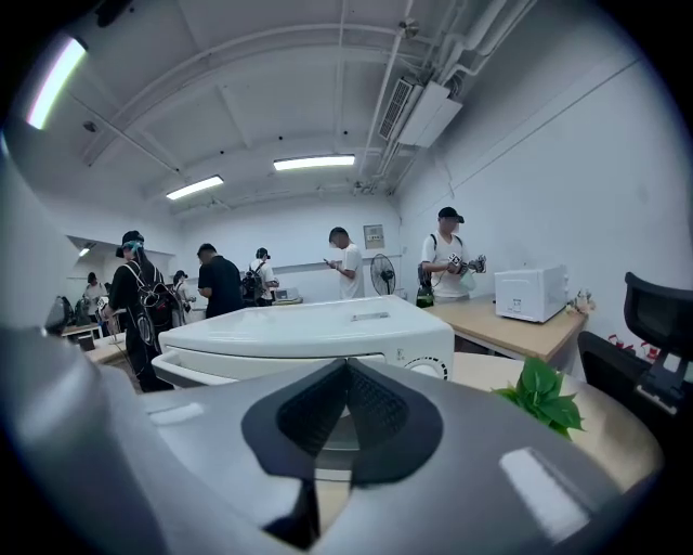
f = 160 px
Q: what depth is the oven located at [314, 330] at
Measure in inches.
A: 7.5 inches
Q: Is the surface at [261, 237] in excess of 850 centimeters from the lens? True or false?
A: False
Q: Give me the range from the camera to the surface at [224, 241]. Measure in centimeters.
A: 344.3 centimeters
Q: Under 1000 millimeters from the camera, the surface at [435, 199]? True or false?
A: False
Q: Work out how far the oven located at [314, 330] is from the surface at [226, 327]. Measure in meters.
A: 0.156 meters
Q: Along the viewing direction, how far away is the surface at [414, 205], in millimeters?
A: 3112 millimeters
